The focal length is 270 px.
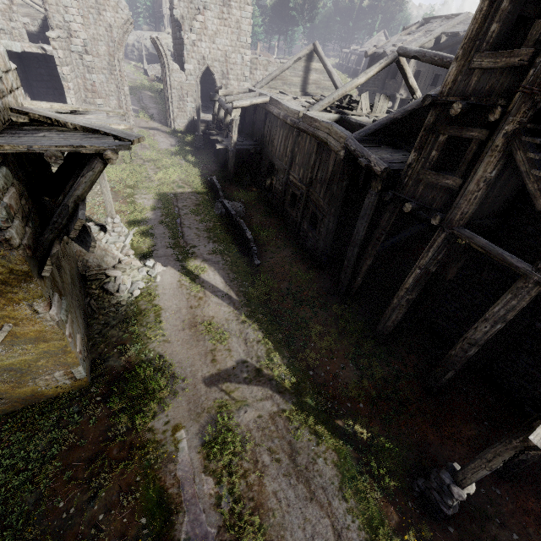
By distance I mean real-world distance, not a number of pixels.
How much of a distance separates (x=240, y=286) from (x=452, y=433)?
8.78 m

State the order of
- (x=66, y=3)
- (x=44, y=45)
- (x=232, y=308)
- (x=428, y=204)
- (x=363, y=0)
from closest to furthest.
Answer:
(x=428, y=204), (x=232, y=308), (x=44, y=45), (x=66, y=3), (x=363, y=0)

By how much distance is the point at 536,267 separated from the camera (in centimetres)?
609

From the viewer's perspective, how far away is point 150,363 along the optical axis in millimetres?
8656

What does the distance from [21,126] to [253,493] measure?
9963 millimetres

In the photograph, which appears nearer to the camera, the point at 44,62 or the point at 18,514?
the point at 18,514

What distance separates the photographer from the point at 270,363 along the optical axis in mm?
9094

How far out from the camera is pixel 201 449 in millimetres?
6957

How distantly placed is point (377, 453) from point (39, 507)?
8.20 m

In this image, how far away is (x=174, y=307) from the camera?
10328 mm

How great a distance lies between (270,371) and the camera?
29.1ft

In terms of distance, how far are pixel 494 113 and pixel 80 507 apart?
1308 cm

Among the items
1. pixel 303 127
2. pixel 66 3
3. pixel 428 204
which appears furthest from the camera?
pixel 66 3

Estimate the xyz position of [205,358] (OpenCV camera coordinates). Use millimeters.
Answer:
(-2137, 2919, 8938)

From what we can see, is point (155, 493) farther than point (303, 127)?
No

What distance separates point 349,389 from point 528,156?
7.68 meters

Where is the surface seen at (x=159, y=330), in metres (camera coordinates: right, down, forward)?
(-3.91, 2.13, 9.52)

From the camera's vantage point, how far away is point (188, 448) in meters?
6.93

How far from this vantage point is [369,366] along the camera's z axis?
9688 millimetres

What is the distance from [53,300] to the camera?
639 cm

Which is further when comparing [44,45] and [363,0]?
[363,0]

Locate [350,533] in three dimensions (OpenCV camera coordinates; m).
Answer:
(1.79, 5.89, 6.05)

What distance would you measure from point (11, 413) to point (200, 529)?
19.0 feet
